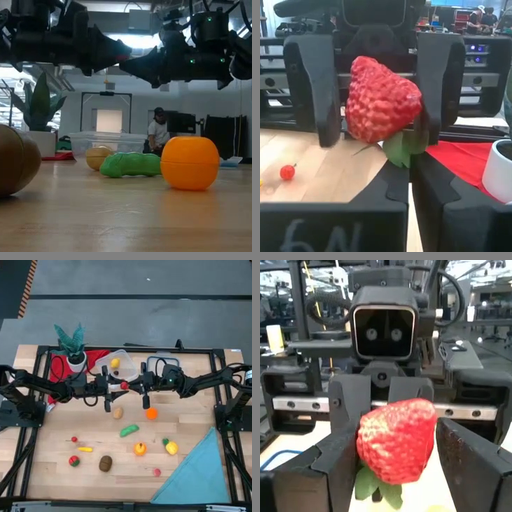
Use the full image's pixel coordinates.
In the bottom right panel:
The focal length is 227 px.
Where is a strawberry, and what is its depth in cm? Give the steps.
Position in the image: (397, 440)
Endpoints: (388, 483), (401, 400)
Apparent size = √((401 - 388)² + (483 - 400)²) = 84 px
Actual size ≈ 3.4 cm
Depth = focal length · actual size / apparent size = 227 · 3.4 / 84 = 9.2 cm
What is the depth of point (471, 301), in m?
3.25
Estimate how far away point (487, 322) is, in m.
3.29
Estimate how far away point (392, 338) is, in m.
0.17
